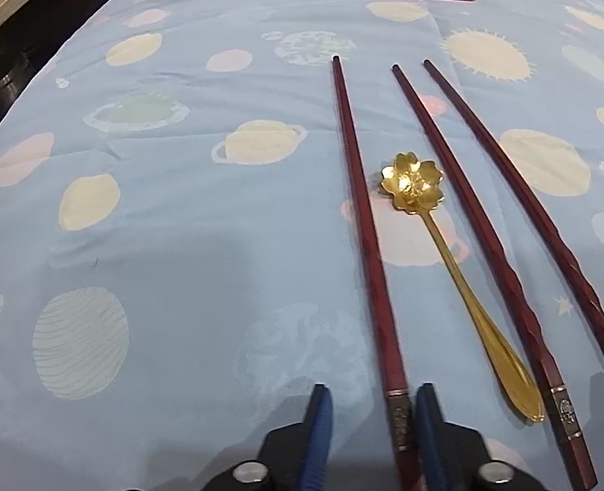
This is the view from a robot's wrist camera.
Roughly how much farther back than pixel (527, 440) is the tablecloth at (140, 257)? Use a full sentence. The front-to-back separation from pixel (527, 440) back to the tablecloth at (140, 257) is 0.050 m.
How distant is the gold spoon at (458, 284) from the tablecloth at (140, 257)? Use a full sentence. Going straight from the tablecloth at (140, 257) to the gold spoon at (458, 284) covers 0.127 m.
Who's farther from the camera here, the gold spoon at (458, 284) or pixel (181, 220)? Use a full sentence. Of the gold spoon at (458, 284) and pixel (181, 220), the one sitting further away is pixel (181, 220).
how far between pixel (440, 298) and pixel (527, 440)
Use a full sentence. Measured in 3D, the distance from pixel (440, 298) to pixel (527, 440) is 0.061 m.
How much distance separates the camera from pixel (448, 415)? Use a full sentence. Pixel (448, 415) lies at roughly 0.117 m from the camera.
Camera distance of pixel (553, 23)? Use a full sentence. The estimated depth of pixel (553, 23) from the camera is 0.292 m.
